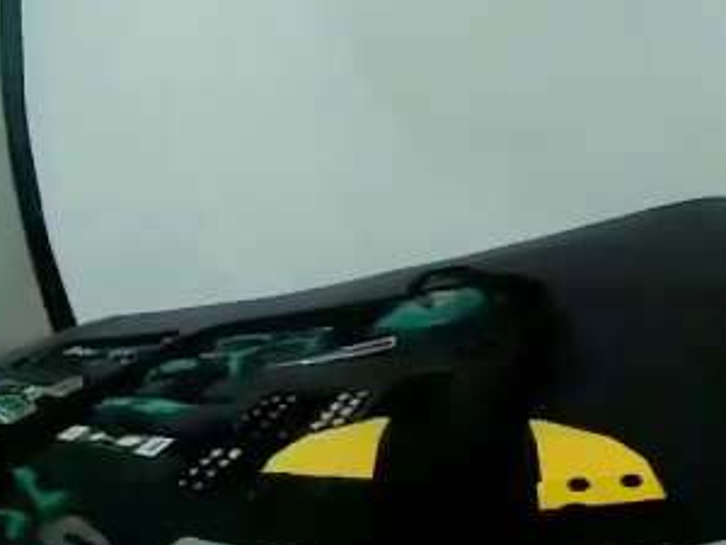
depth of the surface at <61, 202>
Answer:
It's 960 millimetres away.
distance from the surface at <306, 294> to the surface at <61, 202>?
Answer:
Roughly 676 millimetres in a straight line.
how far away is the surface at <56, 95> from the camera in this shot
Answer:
894 millimetres or so.
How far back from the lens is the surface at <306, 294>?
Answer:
Depth: 647 millimetres.
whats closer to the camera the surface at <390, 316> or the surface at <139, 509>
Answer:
The surface at <139, 509> is closer.
